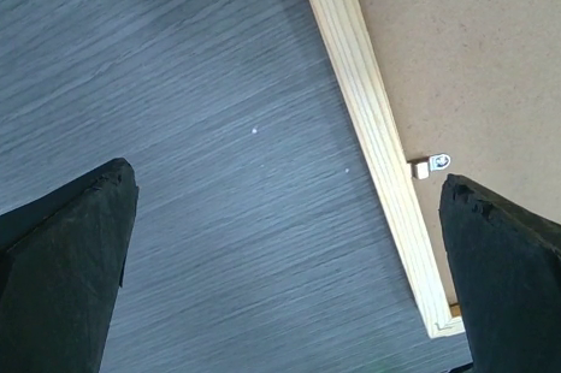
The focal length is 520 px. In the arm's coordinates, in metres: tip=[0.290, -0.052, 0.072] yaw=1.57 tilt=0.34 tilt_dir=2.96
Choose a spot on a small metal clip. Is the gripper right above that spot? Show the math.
Small metal clip: pixel (430, 164)
Where the gripper would land: (281, 82)
Error right in the image: about 0.064 m
Error up in the image: about -0.042 m
Image right, in the arm's axes = (cos(yaw), sin(yaw)) = (cos(1.57), sin(1.57)) = (0.001, 1.000)
Image up, in the arm's axes = (-sin(yaw), cos(yaw)) = (-1.000, 0.001)
Move = error right * image right + error up * image up = 0.064 * (0.001, 1.000) + (-0.042) * (-1.000, 0.001) = (0.042, 0.064) m
Goal = tip + move = (0.290, -0.052) + (0.042, 0.064) = (0.332, 0.012) m
Distance to move = sqrt(0.042^2 + 0.064^2) = 0.077 m
Lined up (within 0.02 m)? 0.077 >= 0.02, so no
